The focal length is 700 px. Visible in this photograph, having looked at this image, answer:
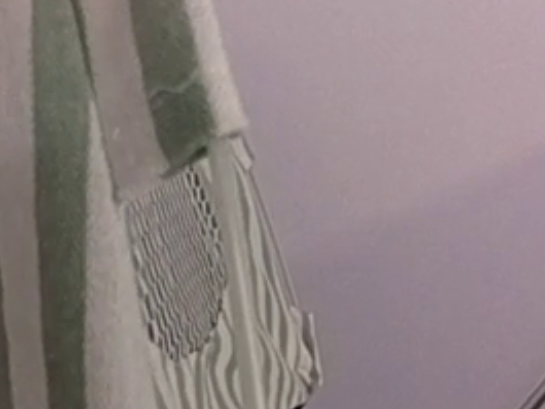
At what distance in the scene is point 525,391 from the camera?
2.651ft

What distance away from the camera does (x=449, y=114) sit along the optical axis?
0.546 m

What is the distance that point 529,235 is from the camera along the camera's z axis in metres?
0.662

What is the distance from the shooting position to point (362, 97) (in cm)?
50.6

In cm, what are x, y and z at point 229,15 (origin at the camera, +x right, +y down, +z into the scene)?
(-2.7, -12.0, 43.5)

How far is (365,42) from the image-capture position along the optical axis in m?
0.485

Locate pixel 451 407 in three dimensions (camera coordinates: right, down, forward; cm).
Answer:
(20.2, 22.6, 74.7)

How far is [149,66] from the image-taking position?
0.072 meters

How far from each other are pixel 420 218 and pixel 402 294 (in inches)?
3.09

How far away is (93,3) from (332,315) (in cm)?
54.0

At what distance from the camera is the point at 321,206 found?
535 mm

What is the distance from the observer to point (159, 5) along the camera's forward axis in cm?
7.1

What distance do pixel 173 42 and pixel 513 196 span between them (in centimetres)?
59.9

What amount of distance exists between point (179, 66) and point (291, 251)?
1.556ft

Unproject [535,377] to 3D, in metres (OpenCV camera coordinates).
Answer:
(0.324, 0.206, 0.800)

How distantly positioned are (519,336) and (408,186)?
0.944 feet

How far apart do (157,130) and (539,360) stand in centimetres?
81.0

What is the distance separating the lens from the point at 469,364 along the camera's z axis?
2.371ft
